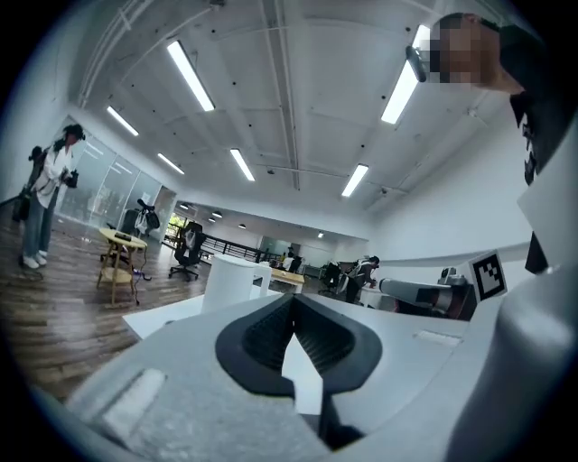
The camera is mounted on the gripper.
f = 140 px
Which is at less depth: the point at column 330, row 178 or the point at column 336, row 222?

The point at column 330, row 178

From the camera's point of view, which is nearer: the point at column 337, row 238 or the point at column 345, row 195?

The point at column 345, row 195

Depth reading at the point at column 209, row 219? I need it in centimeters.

530 centimetres

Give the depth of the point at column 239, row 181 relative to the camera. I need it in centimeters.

469 centimetres

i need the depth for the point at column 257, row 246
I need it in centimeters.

502 centimetres

